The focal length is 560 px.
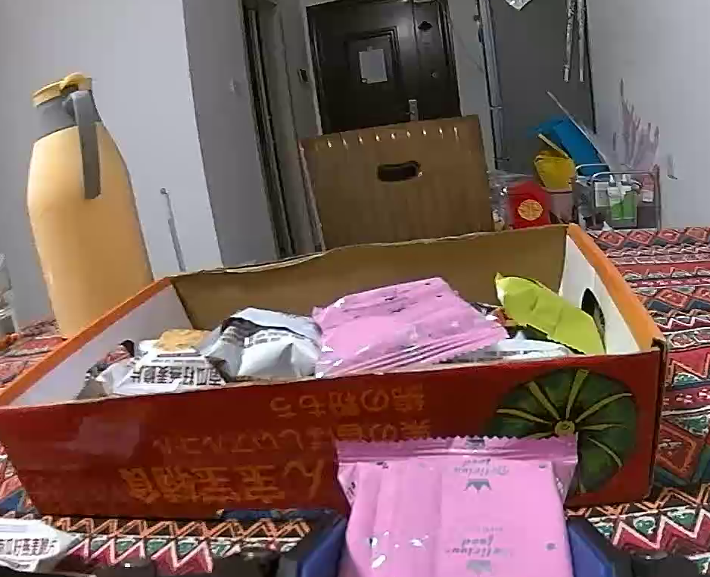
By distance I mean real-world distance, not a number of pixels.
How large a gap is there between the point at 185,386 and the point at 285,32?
14.528 ft

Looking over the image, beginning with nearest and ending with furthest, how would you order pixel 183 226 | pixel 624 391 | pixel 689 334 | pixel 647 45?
pixel 624 391
pixel 689 334
pixel 647 45
pixel 183 226

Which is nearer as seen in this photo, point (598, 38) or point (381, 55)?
point (598, 38)

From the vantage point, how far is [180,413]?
8.57 inches

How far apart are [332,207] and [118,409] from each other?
3.269 ft

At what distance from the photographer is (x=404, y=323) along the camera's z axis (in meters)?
0.225

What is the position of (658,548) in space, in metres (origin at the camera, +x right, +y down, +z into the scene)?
(0.109, 0.092, 0.167)

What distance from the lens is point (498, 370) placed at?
18.6 cm

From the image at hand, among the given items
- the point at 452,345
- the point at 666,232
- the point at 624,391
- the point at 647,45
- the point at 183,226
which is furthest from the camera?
the point at 183,226

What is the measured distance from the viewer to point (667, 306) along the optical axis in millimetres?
388

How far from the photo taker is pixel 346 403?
7.93 inches

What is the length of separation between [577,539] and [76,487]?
0.247m

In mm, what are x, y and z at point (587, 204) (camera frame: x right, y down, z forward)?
(836, -331, 1939)

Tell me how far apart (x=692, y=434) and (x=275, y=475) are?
0.196 metres

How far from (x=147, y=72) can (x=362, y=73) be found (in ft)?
7.839

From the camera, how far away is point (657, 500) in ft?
0.627

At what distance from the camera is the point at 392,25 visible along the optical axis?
177.37 inches

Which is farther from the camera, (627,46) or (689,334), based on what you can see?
(627,46)

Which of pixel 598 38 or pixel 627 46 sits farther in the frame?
pixel 598 38

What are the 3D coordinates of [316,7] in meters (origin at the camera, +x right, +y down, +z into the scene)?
(-0.435, -2.499, 4.553)

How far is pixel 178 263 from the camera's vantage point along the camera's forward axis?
2.973m

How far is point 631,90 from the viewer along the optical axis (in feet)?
6.629

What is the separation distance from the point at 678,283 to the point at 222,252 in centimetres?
270.6
